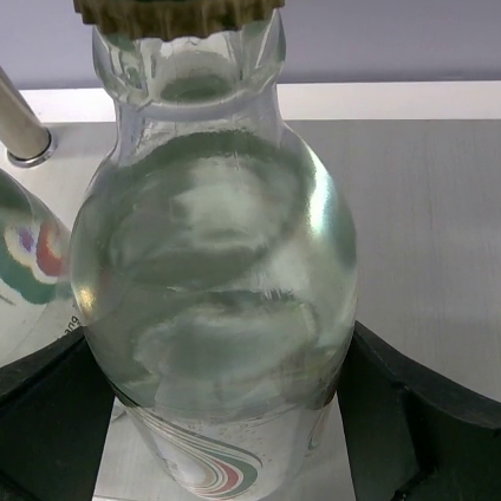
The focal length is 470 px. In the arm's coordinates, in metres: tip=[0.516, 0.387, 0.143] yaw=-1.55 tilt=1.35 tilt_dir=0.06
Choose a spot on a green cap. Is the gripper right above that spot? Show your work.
Green cap: pixel (167, 12)
Spot straight below the gripper: (227, 324)
Offset right in the image ≈ 0.011 m (measured in the arm's xy plane; from this camera angle, the point appears left of the landing spot)
Offset up in the image ≈ 0.008 m
Image right, in the arm's axes = (cos(yaw), sin(yaw)) = (cos(-1.55), sin(-1.55)) = (0.021, -1.000)
Image up, in the arm's axes = (-sin(yaw), cos(yaw)) = (1.000, 0.021)
Move = offset right × image right + offset up × image up = 0.011 × (0.021, -1.000) + 0.008 × (1.000, 0.021) = (0.008, -0.011) m
Goal = tip + move = (0.516, 0.387) + (0.008, -0.011) = (0.524, 0.376) m
Length of the move = √(0.008² + (-0.011)²) = 0.014 m
Lined up (within 0.02 m)? 0.014 < 0.02, so yes
